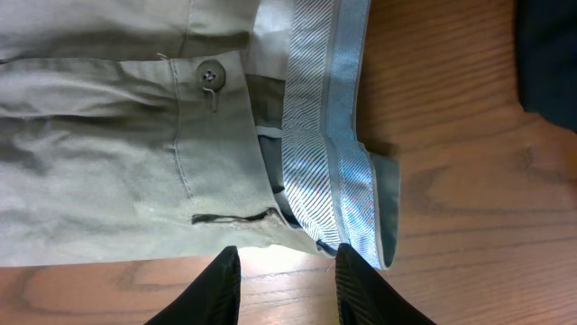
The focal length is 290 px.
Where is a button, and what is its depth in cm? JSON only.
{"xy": [211, 73], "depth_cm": 16.8}
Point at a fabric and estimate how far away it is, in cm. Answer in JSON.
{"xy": [159, 168], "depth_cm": 18.1}
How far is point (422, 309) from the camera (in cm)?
25.0
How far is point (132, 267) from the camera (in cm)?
23.1
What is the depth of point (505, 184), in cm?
20.6
